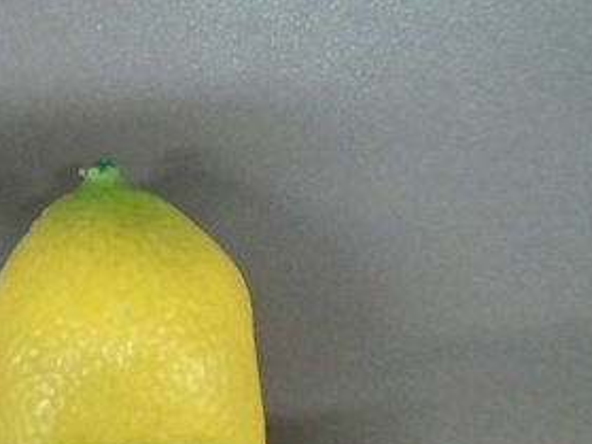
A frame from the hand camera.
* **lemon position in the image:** (x=128, y=374)
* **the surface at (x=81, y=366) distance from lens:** 14.9 centimetres.
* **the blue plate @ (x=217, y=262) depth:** Not in frame.
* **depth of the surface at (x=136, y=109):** 19.4 centimetres.
